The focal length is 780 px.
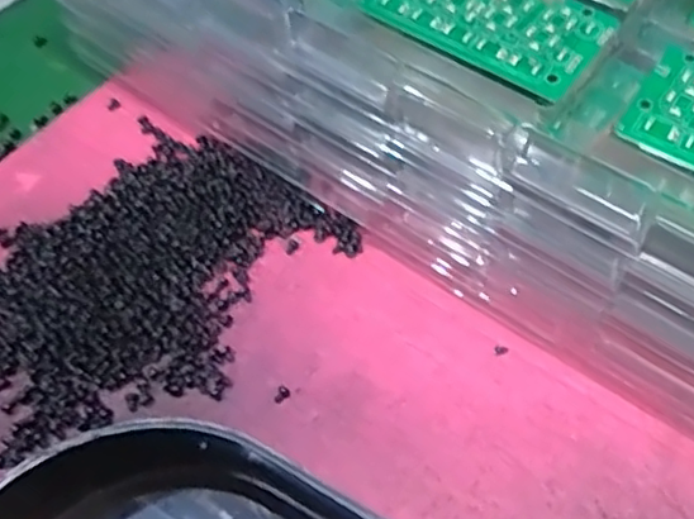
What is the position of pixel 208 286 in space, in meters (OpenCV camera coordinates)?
(-0.058, 0.011, 0.349)

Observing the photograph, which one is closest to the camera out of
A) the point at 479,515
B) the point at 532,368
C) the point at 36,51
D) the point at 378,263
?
the point at 479,515

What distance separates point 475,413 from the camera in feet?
1.006

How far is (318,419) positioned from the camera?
313mm

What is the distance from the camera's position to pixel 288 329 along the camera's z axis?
33.4 centimetres

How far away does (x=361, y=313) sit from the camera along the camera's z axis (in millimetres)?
335

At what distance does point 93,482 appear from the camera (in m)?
0.282

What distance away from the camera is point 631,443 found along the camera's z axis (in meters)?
0.294

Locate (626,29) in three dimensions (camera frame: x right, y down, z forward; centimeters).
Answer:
(10.6, -8.8, 28.1)

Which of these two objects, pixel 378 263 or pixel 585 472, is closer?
pixel 585 472

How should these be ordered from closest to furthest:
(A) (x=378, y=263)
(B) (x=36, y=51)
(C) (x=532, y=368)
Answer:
1. (C) (x=532, y=368)
2. (A) (x=378, y=263)
3. (B) (x=36, y=51)

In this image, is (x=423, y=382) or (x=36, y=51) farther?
(x=36, y=51)

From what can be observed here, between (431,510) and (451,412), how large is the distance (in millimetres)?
37

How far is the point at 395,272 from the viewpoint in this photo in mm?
346

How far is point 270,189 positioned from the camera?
0.372 meters

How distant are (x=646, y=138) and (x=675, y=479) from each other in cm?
12.8

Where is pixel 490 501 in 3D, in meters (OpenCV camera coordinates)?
(0.053, 0.087, 0.288)

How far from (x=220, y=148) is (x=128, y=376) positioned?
0.117 meters

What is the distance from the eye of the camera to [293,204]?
36.8 cm

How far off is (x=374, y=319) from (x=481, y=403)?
0.187ft

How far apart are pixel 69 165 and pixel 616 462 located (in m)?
0.288

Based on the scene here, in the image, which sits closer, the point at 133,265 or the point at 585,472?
the point at 585,472
